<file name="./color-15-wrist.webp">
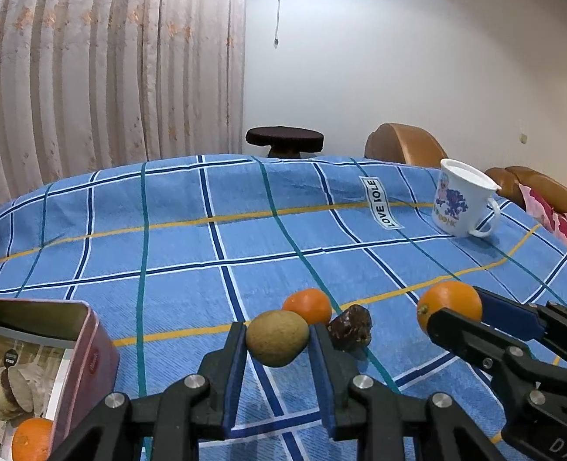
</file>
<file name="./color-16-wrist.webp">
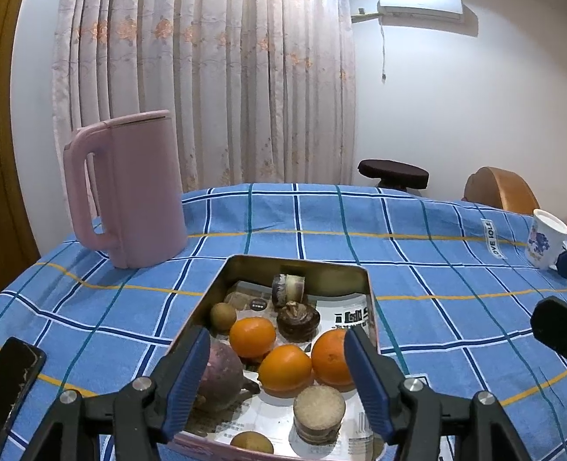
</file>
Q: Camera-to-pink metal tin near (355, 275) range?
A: Maybe 0.271 m.
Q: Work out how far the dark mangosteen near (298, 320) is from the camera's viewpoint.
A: The dark mangosteen near (298, 320) sits about 0.232 m away.
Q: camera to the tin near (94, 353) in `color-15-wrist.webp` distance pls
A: The tin near (94, 353) in `color-15-wrist.webp` sits about 0.114 m away.
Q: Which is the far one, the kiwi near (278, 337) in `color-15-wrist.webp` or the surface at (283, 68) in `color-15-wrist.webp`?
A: The surface at (283, 68) in `color-15-wrist.webp` is farther.
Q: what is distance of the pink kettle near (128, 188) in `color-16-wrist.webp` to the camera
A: About 0.309 m from the camera.
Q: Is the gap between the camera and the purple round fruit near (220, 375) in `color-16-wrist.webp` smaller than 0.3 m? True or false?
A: true
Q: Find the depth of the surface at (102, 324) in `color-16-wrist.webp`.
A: Approximately 0.233 m.
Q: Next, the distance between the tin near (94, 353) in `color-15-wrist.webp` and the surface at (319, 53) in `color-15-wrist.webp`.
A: About 2.661 m, straight-line.
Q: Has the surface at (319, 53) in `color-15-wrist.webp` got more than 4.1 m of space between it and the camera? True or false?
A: false
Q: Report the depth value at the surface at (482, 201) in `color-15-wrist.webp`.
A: I'd estimate 0.308 m.
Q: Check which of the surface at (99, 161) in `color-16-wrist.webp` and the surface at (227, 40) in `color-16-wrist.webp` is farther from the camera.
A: My answer is the surface at (227, 40) in `color-16-wrist.webp`.
